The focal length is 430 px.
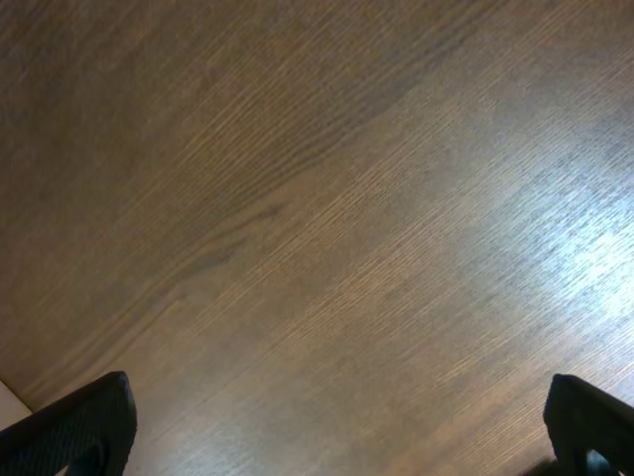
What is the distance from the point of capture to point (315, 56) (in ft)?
0.868

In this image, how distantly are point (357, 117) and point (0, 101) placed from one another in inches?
8.90

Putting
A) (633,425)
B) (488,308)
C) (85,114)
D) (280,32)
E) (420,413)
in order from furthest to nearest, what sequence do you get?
(420,413)
(488,308)
(85,114)
(280,32)
(633,425)

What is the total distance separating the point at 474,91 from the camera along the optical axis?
0.266m

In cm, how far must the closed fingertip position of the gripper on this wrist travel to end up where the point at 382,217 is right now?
20.9

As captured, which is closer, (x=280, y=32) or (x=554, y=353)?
(x=280, y=32)

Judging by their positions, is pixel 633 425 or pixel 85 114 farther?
pixel 85 114

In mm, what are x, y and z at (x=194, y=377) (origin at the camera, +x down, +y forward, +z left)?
(108, 339, 94)

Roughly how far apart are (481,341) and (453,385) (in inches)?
1.70

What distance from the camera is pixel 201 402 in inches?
13.61

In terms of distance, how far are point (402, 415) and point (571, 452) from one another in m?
0.280

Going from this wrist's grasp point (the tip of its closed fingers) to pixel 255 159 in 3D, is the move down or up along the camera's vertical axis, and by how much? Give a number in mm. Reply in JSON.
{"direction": "up", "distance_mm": 86}

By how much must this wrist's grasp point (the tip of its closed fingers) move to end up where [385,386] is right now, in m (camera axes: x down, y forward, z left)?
(0.083, 0.241, -0.048)

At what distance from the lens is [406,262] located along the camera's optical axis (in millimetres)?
303

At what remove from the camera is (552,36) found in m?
0.254

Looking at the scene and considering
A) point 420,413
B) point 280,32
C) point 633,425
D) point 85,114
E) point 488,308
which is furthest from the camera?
point 420,413

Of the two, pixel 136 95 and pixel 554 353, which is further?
pixel 554 353

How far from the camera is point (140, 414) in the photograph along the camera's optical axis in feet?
1.153

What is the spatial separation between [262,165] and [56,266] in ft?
0.545

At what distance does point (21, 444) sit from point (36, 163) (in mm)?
279

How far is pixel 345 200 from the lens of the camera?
29.1 centimetres

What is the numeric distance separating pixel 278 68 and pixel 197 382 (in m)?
0.240

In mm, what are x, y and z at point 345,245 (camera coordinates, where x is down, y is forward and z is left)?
(5, 301, -21)

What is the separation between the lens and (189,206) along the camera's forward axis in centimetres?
29.7

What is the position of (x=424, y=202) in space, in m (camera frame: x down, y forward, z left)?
(-0.024, 0.289, -0.074)

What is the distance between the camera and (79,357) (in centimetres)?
33.7

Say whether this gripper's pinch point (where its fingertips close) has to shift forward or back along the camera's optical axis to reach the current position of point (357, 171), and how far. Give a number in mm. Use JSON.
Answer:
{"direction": "forward", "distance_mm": 190}
